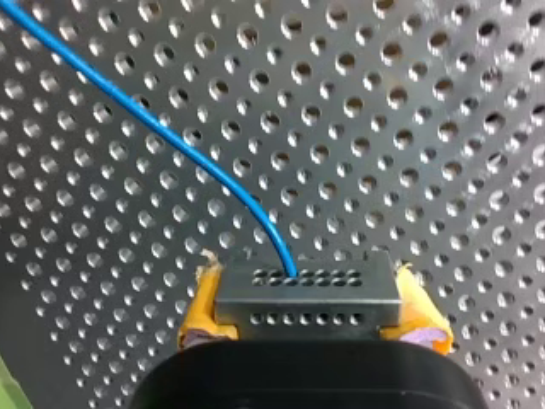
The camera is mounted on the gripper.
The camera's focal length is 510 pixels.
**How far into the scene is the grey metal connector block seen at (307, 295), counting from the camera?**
110 mm

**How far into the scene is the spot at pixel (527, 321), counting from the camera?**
273 mm

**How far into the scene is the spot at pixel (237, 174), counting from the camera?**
263 mm

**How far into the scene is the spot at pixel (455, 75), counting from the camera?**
224 mm

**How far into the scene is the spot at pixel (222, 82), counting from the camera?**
248 mm

